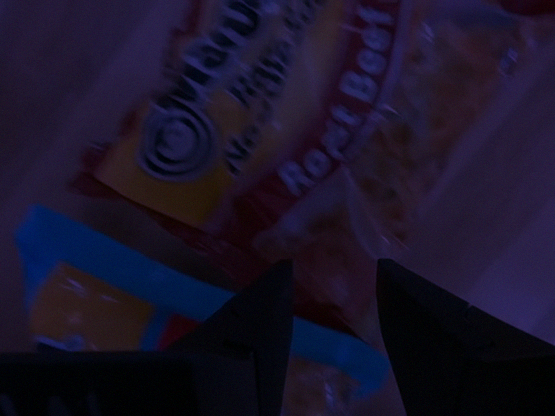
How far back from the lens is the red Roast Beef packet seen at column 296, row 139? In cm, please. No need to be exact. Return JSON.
{"value_cm": 10}

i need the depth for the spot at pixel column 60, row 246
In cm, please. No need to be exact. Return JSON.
{"value_cm": 10}

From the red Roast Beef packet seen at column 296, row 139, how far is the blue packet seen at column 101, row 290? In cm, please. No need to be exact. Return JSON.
{"value_cm": 7}

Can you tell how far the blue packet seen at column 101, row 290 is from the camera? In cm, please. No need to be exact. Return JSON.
{"value_cm": 11}

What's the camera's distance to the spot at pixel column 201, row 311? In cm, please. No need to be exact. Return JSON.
{"value_cm": 11}

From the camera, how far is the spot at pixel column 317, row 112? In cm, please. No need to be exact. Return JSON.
{"value_cm": 10}

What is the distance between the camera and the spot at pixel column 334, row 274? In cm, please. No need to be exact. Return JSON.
{"value_cm": 11}

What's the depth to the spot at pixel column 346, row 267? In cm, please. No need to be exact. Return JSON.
{"value_cm": 11}

